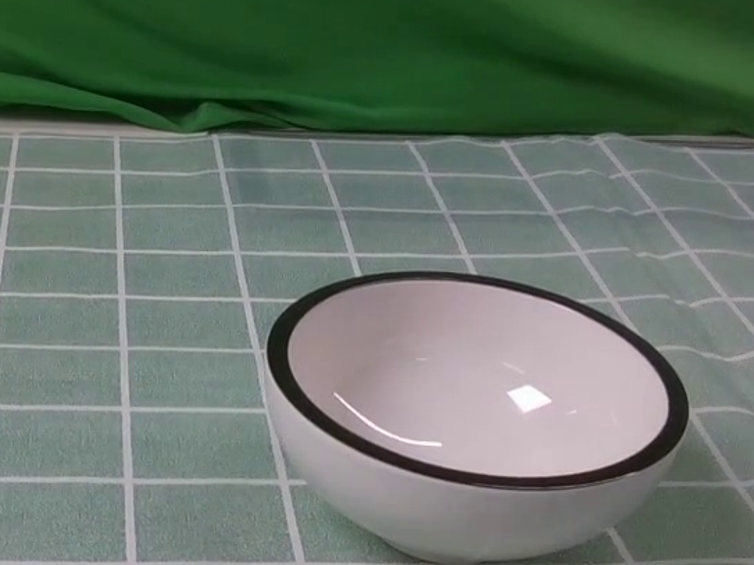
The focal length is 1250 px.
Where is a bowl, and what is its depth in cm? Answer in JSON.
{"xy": [472, 406], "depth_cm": 38.2}
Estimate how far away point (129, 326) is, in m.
0.455
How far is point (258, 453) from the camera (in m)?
0.396
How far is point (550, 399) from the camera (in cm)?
37.4
